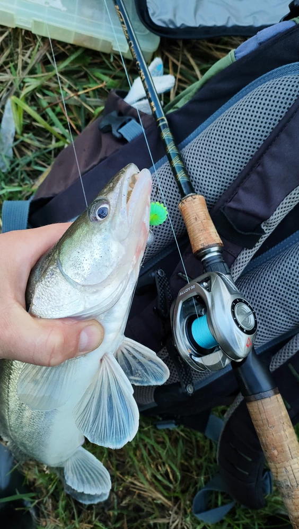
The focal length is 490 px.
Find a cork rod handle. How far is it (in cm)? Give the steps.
Position in the image: (199, 224)
Edges: (188, 195), (207, 248)
Apparent span = √((207 − 188)² + (248 − 195)²) = 56 px
Actual span ≈ 4.5 cm
Depth = focal length × actual span ÷ apparent span = 490 × 4.5 ÷ 56 = 39.4 cm
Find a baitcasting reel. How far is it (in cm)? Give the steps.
Position in the image: (212, 322)
Edges: (209, 272), (216, 370)
Apparent span = √((216 − 209)² + (370 − 272)²) = 98 px
Actual span ≈ 7.2 cm
Depth = focal length × actual span ÷ apparent span = 490 × 7.2 ÷ 98 = 36.0 cm
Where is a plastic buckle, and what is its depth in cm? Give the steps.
Position in the image: (114, 123)
Edges: (98, 128), (133, 117)
Apparent span = √((133 − 98)² + (128 − 117)²) = 37 px
Actual span ≈ 3.6 cm
Depth = focal length × actual span ÷ apparent span = 490 × 3.6 ÷ 37 = 47.7 cm
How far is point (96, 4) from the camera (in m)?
0.557
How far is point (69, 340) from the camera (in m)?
0.354
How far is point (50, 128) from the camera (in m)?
0.615
